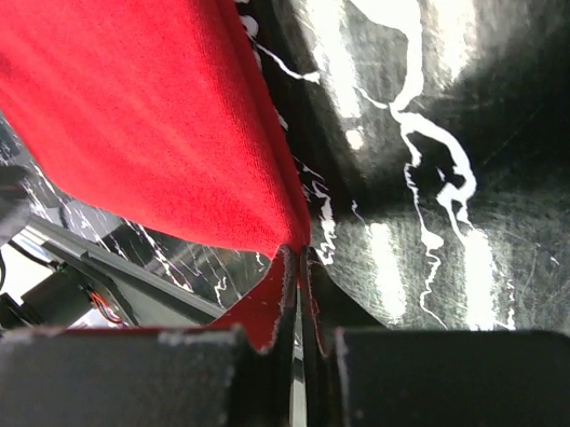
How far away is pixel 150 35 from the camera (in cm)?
13.6

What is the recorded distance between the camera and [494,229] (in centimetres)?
10.8

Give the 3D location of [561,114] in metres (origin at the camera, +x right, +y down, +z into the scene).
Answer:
(0.056, -0.020, 0.082)

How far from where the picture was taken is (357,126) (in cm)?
11.8

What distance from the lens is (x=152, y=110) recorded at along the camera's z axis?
16.3 cm

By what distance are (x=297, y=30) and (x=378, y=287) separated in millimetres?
95

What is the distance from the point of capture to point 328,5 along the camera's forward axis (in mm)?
101

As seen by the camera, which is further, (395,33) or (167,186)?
(167,186)

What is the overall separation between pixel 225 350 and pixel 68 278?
0.530 m

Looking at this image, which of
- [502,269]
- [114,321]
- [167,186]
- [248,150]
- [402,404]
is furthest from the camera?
[114,321]

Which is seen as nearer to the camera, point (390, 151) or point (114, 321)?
point (390, 151)

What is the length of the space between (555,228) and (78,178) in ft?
0.859

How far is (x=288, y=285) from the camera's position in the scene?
109 millimetres

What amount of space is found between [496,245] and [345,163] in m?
0.049

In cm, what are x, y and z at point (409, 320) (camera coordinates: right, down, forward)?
(4.7, 4.0, 15.7)

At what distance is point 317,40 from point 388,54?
0.81 inches

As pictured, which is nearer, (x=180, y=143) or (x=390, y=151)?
(x=390, y=151)

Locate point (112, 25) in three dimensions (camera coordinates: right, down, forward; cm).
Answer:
(-6.0, -6.6, 14.7)

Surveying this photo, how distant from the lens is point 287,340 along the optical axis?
0.256 feet

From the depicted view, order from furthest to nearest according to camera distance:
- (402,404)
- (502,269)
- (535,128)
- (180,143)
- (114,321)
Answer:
(114,321) → (180,143) → (502,269) → (535,128) → (402,404)

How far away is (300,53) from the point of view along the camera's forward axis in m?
0.115

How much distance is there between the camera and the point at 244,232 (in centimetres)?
17.0
